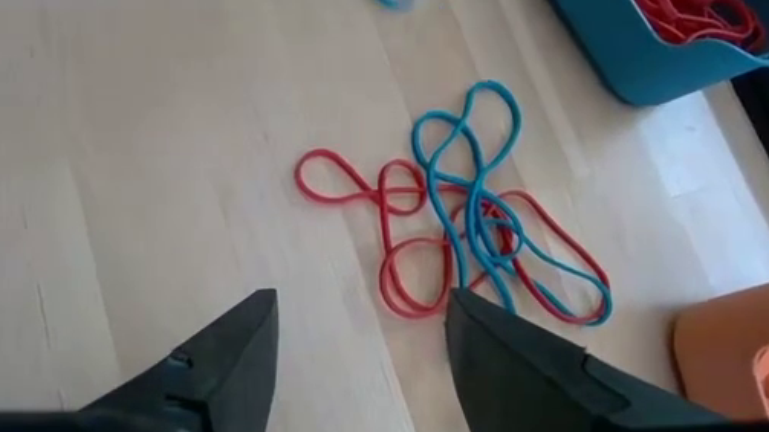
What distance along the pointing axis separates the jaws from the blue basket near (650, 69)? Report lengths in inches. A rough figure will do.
approx. 6 in

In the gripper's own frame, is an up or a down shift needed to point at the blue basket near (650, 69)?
up

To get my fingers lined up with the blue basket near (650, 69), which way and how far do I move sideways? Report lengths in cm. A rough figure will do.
right 16 cm

